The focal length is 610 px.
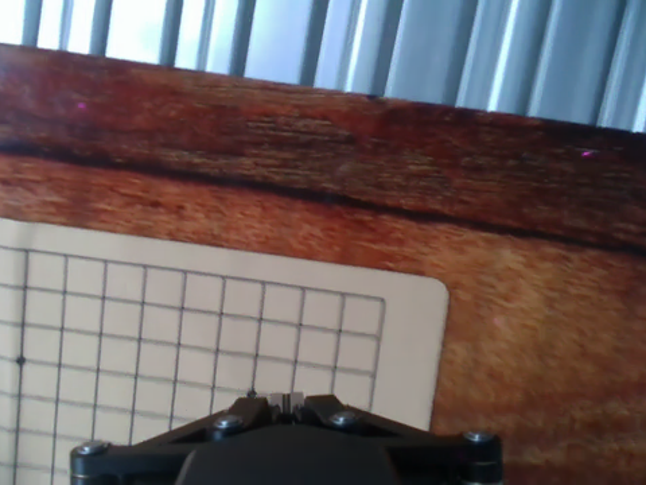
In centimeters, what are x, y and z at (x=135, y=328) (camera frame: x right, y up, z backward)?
(-11.3, -5.1, -36.2)

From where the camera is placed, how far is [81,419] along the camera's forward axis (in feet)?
1.217

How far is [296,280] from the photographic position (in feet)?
1.168

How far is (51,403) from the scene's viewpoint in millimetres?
370

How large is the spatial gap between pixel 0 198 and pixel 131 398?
14.2 centimetres

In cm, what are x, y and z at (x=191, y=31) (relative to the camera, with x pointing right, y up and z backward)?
(-7.4, 11.8, -33.9)

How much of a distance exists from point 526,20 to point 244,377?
25.7 centimetres

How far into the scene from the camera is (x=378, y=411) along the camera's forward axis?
365mm

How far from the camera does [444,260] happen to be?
13.88 inches

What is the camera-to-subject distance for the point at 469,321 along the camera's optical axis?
0.357 metres

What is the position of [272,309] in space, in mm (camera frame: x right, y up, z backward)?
(-30, -39, -359)

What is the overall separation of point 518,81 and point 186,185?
7.68 inches

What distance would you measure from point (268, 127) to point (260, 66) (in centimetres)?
3.4

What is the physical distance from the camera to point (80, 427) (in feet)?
1.219

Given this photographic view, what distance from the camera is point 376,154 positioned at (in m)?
0.345

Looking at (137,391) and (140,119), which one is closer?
(140,119)

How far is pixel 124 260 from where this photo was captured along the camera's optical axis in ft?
1.170

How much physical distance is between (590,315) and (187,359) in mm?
235

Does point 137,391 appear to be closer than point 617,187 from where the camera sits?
No

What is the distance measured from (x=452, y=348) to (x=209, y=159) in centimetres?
17.9
